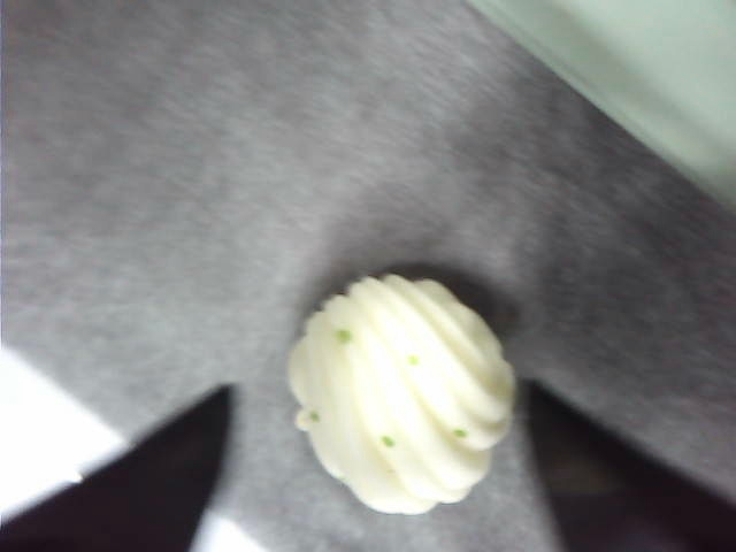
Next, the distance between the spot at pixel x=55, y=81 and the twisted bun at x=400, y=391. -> 4.9 inches
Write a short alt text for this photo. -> A pale, swirled bun-shaped item with green specks sits on a grey surface between two dark gripper fingers.
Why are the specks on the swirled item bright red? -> They're green, not red.
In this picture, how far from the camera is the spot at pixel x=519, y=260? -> 5.4 inches
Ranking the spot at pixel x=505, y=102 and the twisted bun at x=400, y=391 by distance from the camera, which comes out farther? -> The spot at pixel x=505, y=102
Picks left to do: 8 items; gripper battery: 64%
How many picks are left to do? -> There are 8 items left to pick.
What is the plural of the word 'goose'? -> Geese.
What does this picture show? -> It shows a close view of a cream-coloured, swirled item with small green specks on a grey surface, with blurry dark gripper fingers near the bottom and a pale green object in the top right corner.
